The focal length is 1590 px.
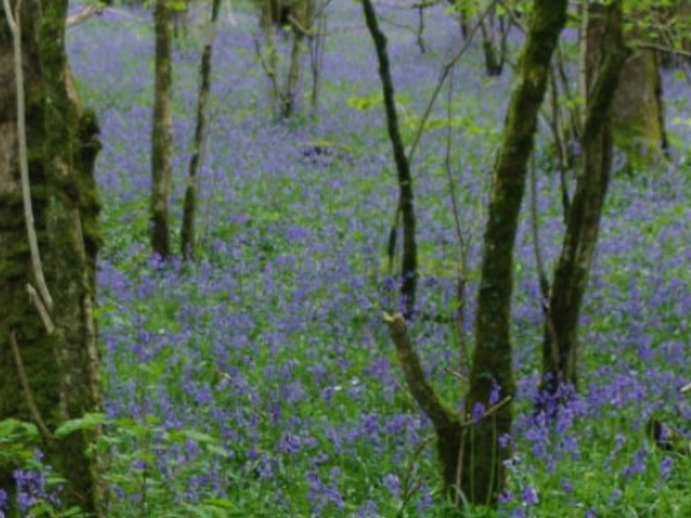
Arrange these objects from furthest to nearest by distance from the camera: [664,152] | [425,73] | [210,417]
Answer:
[425,73]
[664,152]
[210,417]

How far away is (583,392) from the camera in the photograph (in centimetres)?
724

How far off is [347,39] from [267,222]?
19299mm

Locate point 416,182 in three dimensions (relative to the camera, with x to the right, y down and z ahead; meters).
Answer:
(0.63, -0.68, 14.18)

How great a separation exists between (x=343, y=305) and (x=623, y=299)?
168 cm

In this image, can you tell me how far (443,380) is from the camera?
25.2 feet

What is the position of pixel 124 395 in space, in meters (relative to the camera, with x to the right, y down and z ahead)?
(-1.03, 0.63, 7.33)

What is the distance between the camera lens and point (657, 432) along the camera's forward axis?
6.30m

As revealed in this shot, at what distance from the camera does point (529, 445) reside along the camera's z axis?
625cm

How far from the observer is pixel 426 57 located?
27.5 meters

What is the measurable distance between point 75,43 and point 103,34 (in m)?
2.73

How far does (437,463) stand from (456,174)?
7923 millimetres

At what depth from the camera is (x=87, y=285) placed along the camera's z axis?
5.11 meters

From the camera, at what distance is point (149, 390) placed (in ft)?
24.3

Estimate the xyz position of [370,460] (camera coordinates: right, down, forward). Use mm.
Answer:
(97, 807, 6318)

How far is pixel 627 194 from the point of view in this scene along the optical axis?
572 inches

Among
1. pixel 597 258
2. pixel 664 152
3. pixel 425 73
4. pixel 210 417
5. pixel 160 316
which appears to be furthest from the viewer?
pixel 425 73

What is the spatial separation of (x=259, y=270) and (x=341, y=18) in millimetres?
22828

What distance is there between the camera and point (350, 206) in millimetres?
13369

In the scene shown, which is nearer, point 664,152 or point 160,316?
point 160,316

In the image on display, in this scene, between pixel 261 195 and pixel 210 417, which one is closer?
pixel 210 417

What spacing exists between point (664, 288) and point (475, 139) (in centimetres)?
687
